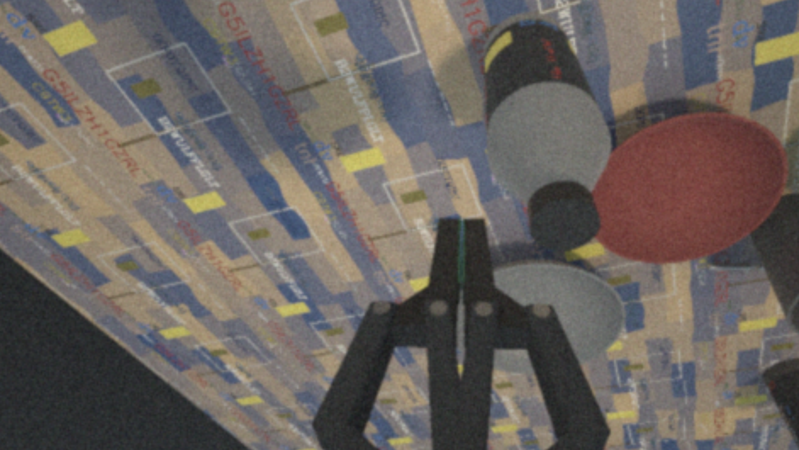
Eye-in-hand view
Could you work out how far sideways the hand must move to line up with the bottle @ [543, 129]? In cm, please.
4 cm right
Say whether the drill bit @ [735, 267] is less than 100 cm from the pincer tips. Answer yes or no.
yes
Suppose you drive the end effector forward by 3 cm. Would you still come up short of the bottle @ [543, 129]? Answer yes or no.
yes
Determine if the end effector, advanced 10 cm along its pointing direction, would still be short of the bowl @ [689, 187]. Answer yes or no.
yes
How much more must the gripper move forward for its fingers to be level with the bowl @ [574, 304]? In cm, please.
22 cm
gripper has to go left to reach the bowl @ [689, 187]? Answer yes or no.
no
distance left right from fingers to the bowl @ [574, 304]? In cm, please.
13 cm right
